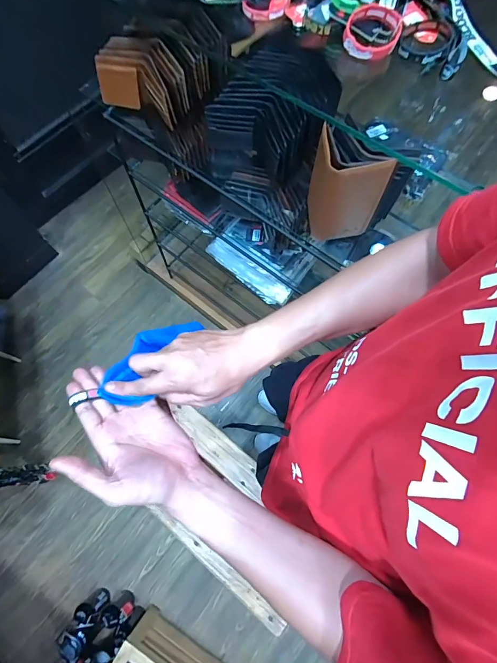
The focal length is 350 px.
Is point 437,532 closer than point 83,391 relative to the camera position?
Yes

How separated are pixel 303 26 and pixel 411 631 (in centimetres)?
67.9

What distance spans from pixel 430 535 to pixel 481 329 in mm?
130

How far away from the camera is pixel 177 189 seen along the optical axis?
41.78 inches

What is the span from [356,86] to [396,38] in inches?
13.89

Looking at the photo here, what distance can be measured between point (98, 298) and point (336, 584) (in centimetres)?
159.1

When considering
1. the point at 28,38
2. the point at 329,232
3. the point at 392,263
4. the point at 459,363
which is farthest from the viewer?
the point at 28,38

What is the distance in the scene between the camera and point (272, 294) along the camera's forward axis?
3.383 feet

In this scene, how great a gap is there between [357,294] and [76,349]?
1458mm

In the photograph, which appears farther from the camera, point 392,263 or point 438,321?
point 392,263

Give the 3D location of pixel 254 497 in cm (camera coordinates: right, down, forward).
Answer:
(1.3, 43.9, 90.9)

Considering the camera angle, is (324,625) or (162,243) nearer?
(324,625)

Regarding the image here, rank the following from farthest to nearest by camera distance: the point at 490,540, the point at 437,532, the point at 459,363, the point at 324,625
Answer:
the point at 324,625
the point at 459,363
the point at 437,532
the point at 490,540

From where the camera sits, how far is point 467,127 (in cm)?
182.0

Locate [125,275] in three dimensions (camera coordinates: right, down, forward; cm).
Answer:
(-60.0, -27.1, 168.1)

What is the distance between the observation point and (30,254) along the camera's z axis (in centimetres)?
160.4

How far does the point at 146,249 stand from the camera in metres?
1.534

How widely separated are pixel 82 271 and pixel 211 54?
121.5 cm

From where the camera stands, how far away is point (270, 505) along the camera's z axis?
1.722ft

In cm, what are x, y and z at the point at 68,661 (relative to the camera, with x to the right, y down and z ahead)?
(-54.2, 99.3, 100.1)

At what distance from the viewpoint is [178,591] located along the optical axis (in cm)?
124.2

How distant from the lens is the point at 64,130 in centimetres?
137.9

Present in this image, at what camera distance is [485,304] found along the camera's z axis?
0.230m
